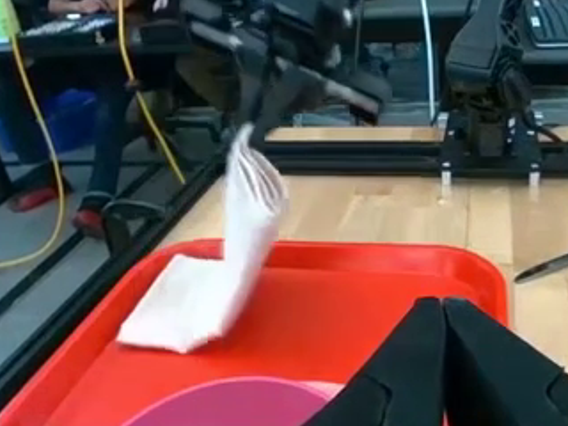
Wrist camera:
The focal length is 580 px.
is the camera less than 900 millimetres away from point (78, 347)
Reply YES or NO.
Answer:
YES
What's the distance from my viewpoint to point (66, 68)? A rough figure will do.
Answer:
~2535 millimetres
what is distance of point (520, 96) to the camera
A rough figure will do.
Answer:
~644 millimetres
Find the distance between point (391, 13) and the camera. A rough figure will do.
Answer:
~997 millimetres
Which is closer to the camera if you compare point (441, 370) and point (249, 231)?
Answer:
point (441, 370)
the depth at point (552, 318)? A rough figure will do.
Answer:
~458 millimetres
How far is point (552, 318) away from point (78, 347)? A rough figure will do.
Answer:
~397 millimetres
